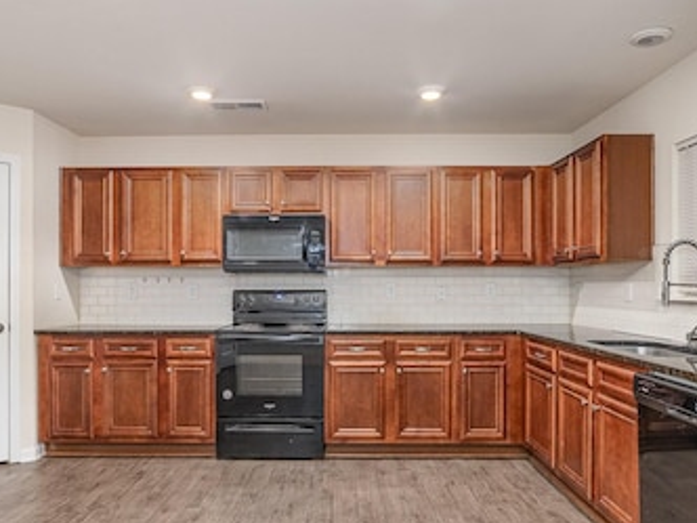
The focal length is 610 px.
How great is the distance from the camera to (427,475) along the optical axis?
391cm

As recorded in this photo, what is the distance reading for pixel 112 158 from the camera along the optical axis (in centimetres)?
497

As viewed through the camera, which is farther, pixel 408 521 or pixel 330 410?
pixel 330 410

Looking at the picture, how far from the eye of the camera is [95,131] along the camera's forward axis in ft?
15.8

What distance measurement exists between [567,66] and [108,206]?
336 centimetres

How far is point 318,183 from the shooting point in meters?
4.66

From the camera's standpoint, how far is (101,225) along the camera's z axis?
464cm

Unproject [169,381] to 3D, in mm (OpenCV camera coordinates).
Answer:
(-1284, 856, 4276)

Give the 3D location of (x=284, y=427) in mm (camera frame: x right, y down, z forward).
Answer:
(-456, 1171, 4235)

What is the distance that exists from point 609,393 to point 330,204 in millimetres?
2472

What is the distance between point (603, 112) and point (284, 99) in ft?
7.39

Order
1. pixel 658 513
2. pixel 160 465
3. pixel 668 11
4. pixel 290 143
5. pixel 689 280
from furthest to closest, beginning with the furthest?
pixel 290 143 → pixel 160 465 → pixel 689 280 → pixel 668 11 → pixel 658 513

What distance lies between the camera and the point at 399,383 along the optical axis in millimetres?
4276

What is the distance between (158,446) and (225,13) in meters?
2.99

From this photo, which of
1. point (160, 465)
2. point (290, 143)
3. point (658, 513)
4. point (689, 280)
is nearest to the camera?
point (658, 513)

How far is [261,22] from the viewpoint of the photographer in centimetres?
285

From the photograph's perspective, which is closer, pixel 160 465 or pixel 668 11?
pixel 668 11

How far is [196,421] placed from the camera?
4257mm

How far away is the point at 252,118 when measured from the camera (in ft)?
14.6

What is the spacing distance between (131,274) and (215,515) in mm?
2382

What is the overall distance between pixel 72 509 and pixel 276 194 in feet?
8.25

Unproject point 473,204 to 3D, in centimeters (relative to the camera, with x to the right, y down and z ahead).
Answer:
(95, -43, 466)
